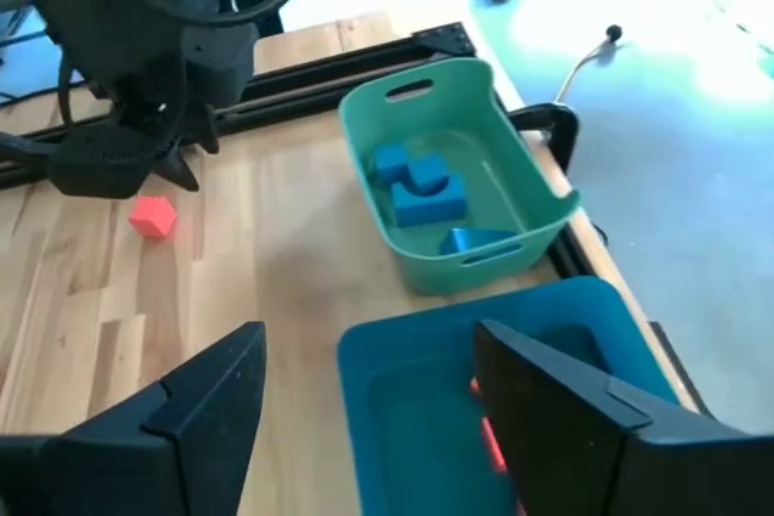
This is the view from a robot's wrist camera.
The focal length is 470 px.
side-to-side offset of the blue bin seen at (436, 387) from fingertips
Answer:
right: 6.9 centimetres
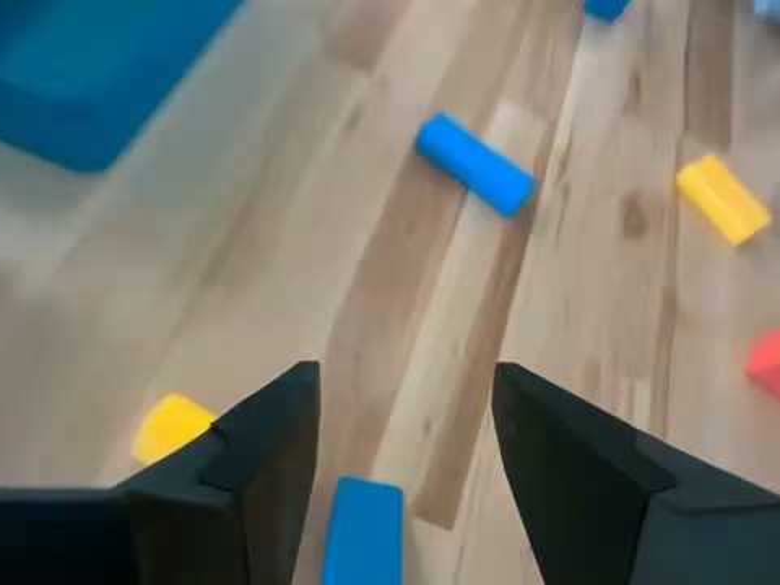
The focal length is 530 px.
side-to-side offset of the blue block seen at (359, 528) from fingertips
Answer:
left: 1.4 centimetres
